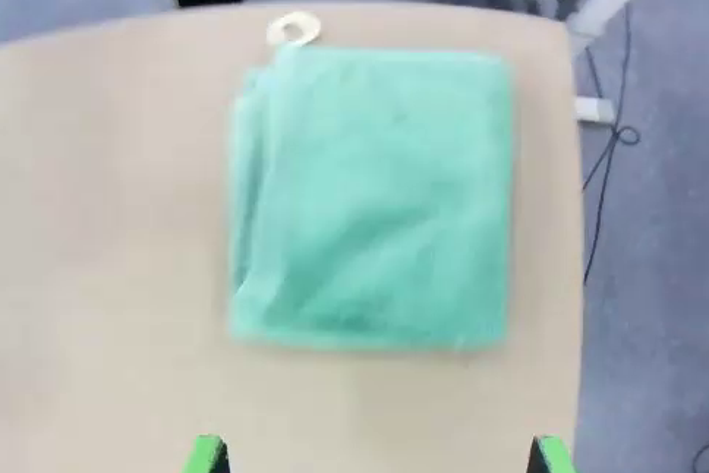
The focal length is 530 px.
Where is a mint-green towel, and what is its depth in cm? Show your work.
Pixel: (371, 173)
Opposite edges: (233, 194), (510, 204)
Size in pixels = sqrt((510 - 233)^2 + (204 - 194)^2) = 277 px
Physical size: about 17.0 cm
Depth = focal length * physical size / size in pixels = 530 * 17.0 / 277 = 32.5 cm
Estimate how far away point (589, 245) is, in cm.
121.5
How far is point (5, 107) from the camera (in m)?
0.33
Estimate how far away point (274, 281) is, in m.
0.28
